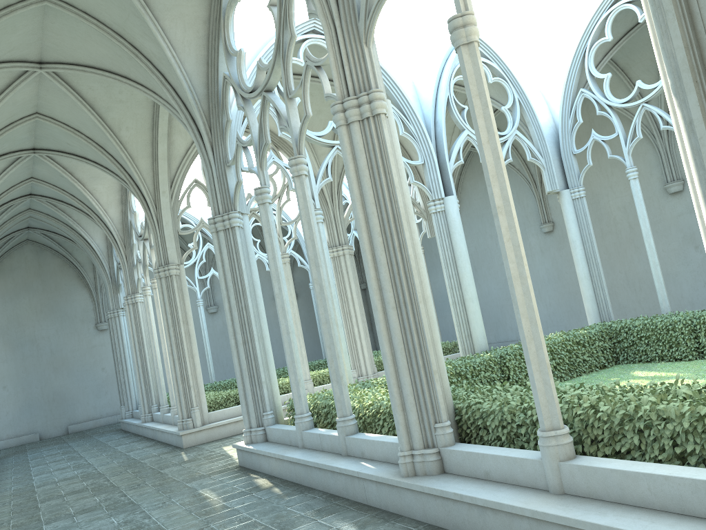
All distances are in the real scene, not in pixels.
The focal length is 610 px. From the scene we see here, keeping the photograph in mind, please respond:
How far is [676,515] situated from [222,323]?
82.5ft

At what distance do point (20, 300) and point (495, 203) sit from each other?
23853 mm

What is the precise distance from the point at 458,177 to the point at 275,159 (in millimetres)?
14307

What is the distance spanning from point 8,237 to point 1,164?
7.18 m

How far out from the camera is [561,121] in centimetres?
1433

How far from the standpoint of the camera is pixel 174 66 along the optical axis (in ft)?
31.5

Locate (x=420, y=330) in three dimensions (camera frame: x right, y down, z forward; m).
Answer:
(0.64, 0.62, 5.79)

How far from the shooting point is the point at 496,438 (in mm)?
5707

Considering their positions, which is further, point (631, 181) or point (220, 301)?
point (220, 301)

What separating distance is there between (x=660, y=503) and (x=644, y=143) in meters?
15.6

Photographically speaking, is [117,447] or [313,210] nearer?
[313,210]

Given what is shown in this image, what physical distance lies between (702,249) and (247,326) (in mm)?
12675

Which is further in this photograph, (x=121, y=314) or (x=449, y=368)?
(x=121, y=314)

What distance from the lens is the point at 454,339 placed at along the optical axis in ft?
83.8

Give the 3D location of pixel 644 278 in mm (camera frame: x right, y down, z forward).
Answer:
(8435, 388, 17663)

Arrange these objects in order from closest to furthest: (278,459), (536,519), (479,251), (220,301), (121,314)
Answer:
(536,519) < (278,459) < (121,314) < (479,251) < (220,301)

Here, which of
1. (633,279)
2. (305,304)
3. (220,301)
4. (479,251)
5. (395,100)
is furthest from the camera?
(305,304)

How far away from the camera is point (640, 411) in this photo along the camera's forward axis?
4.39 m

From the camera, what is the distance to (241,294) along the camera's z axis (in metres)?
9.88

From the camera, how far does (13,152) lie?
14794mm

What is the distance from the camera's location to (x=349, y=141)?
20.1 ft

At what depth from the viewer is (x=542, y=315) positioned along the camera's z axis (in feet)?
69.6

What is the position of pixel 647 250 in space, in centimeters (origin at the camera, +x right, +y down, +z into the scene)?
(621, -30, 1288)
